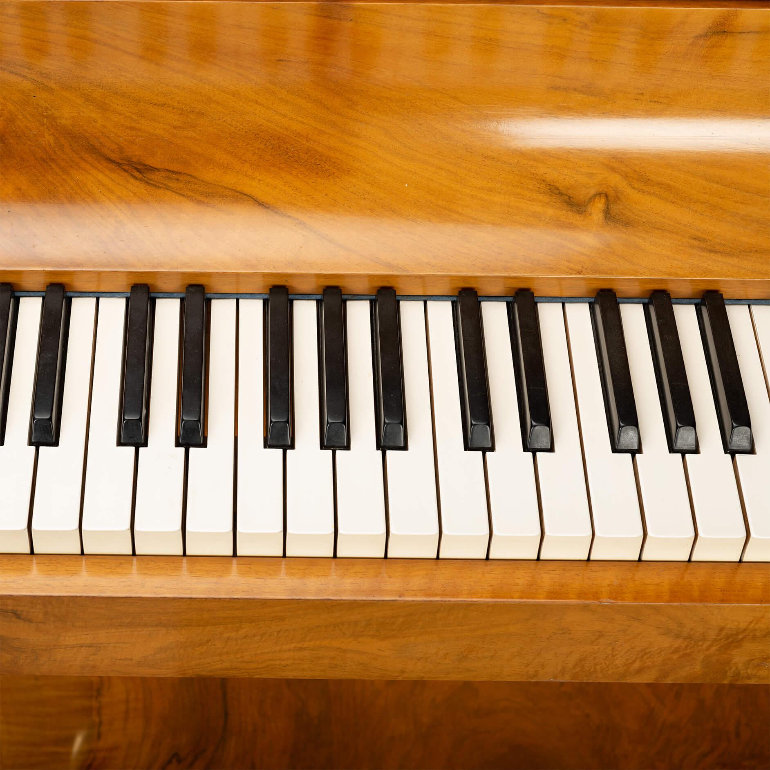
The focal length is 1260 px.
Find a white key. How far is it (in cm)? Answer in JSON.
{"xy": [360, 452], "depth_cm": 60.2}
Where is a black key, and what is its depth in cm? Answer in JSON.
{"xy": [333, 371], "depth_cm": 61.4}
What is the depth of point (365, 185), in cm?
63.1
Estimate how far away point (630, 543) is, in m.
0.597
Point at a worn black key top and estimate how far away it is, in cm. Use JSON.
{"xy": [278, 371], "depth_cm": 61.3}
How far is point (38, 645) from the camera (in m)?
0.595
